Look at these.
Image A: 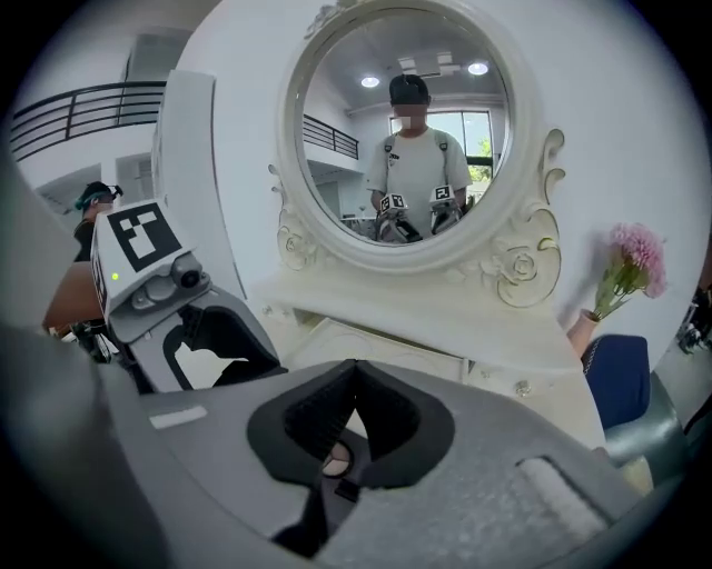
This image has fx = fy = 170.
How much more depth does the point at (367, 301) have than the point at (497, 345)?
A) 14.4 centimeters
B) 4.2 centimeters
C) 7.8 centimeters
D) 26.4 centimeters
A) 14.4 centimeters
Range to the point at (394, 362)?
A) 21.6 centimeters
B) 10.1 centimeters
A) 21.6 centimeters
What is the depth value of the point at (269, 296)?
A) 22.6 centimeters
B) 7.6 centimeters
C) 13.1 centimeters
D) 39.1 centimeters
D) 39.1 centimeters
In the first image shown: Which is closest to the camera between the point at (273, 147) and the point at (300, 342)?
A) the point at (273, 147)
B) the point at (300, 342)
B) the point at (300, 342)
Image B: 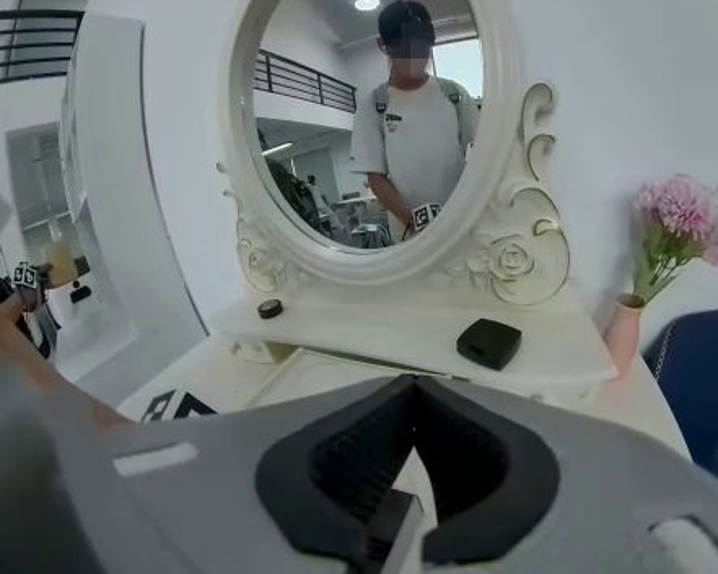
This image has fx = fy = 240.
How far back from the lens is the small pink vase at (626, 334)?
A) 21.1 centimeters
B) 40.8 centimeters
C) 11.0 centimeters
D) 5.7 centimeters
A) 21.1 centimeters
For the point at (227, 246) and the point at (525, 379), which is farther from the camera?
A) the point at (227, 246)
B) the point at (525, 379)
A) the point at (227, 246)
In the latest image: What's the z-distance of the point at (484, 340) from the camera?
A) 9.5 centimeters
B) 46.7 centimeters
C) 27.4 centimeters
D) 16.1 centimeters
C) 27.4 centimeters
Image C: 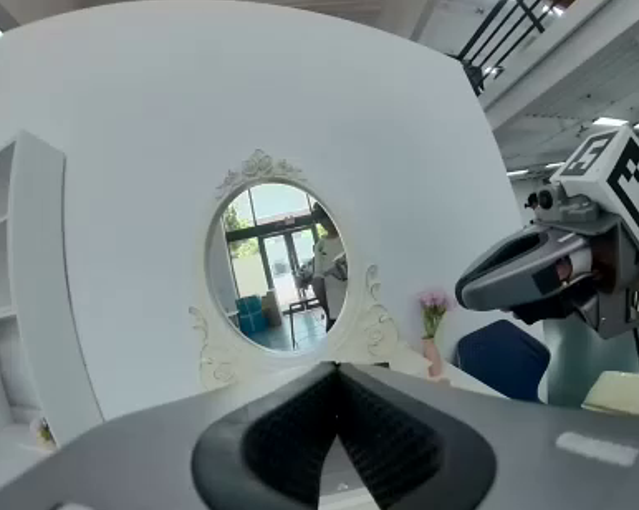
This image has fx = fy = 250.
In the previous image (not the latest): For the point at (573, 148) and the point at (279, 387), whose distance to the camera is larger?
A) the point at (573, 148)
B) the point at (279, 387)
B) the point at (279, 387)
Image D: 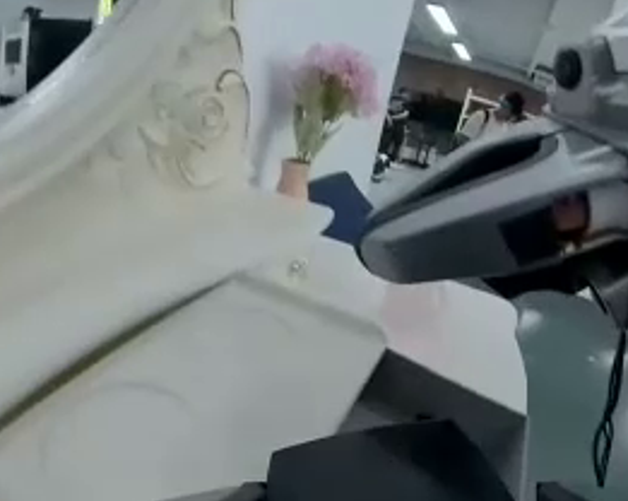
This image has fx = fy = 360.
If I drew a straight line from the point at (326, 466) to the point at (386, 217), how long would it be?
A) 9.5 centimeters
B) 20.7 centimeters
A) 9.5 centimeters
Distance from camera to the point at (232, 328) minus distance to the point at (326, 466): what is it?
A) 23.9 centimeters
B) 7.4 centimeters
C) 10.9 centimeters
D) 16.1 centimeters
D) 16.1 centimeters
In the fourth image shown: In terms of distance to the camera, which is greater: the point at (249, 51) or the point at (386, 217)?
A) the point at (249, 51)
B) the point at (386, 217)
A) the point at (249, 51)
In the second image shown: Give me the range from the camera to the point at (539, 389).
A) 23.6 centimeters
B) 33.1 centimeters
A) 23.6 centimeters
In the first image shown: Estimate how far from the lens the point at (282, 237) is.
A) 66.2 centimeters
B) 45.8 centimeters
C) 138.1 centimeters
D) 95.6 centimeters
B) 45.8 centimeters
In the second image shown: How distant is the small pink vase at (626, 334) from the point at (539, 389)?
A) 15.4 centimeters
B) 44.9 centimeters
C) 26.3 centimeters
A) 15.4 centimeters
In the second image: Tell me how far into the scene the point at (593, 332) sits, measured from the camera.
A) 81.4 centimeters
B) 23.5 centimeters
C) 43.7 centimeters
B) 23.5 centimeters
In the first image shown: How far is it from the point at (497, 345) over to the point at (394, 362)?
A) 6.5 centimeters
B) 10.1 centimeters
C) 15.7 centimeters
C) 15.7 centimeters
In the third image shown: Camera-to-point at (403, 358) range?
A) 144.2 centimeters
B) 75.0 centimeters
B) 75.0 centimeters
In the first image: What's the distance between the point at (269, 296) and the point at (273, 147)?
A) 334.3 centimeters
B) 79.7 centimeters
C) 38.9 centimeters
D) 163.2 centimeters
C) 38.9 centimeters
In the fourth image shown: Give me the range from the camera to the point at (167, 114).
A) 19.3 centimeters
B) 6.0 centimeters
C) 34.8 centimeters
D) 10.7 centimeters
C) 34.8 centimeters
